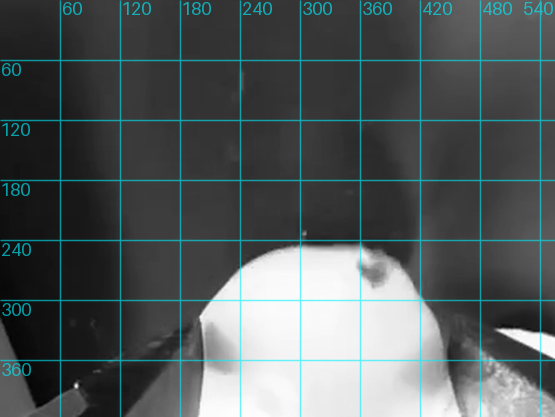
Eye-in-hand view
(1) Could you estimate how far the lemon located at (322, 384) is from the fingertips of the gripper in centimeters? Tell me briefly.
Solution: Roughly 1.7 cm.
